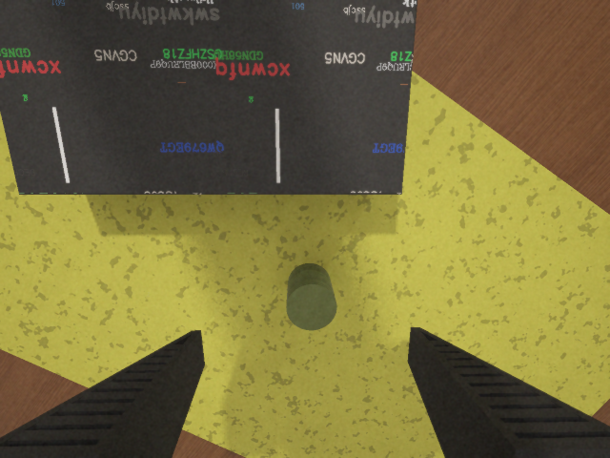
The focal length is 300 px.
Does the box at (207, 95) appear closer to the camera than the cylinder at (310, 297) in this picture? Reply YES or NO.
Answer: YES
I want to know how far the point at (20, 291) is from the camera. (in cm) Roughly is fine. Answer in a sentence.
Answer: The point at (20, 291) appears at a camera distance of 17 cm.
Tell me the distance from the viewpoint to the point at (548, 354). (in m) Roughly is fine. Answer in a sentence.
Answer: Seen from the camera, the point at (548, 354) lies at a depth of 0.19 m.
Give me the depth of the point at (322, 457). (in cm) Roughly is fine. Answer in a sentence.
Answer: Measured from the camera, the point at (322, 457) is 21 cm away.
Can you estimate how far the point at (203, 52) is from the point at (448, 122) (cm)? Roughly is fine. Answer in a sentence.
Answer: The segment joining the point at (448, 122) and the point at (203, 52) has a length of 12 cm.
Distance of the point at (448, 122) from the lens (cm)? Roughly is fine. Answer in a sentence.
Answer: From where the picture was taken, the point at (448, 122) is about 16 cm away.
